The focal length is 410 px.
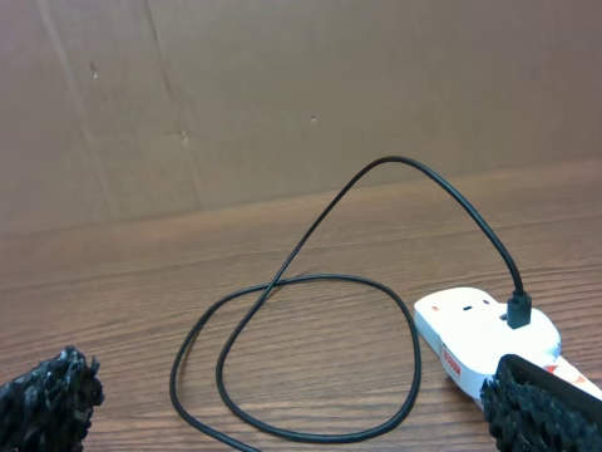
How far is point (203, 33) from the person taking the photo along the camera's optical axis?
54.1 centimetres

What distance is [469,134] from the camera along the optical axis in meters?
0.60

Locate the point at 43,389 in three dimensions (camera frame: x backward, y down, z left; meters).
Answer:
(-0.074, 0.030, 0.048)

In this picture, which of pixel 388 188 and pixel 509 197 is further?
pixel 388 188

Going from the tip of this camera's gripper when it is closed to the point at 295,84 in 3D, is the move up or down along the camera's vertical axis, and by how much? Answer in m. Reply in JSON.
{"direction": "up", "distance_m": 0.233}

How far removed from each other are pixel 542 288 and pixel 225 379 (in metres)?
0.29

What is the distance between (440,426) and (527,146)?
0.49 metres

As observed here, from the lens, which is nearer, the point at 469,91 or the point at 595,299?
the point at 595,299

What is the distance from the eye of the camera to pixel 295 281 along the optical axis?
43.4 centimetres

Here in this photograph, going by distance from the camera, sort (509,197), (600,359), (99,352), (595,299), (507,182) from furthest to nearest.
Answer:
(507,182) > (509,197) > (99,352) > (595,299) > (600,359)

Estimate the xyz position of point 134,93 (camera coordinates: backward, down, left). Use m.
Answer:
(-0.573, -0.188, 0.236)

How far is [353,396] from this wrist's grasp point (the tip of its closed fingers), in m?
0.23

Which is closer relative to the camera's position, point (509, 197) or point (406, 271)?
point (406, 271)

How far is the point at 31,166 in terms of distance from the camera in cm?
61.7

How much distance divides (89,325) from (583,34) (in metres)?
0.71

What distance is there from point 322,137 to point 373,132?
0.07 meters

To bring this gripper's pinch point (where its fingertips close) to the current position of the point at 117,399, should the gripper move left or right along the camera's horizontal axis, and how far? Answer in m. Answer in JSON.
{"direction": "left", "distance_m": 0.148}

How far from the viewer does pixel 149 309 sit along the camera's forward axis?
43.0 centimetres

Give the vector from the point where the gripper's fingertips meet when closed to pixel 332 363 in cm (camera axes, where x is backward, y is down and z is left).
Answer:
(-23.3, 7.6, -2.7)

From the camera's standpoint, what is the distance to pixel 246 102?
0.58 m

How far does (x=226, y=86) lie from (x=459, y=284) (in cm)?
40.3

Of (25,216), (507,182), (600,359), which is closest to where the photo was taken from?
(600,359)

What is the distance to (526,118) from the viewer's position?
595 millimetres

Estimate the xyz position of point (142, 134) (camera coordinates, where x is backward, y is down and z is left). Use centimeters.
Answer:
(-59.9, -13.5, 23.5)

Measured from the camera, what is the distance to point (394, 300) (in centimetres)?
38.4

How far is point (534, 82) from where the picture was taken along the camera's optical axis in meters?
0.57

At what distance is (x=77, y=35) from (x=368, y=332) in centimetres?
53.5
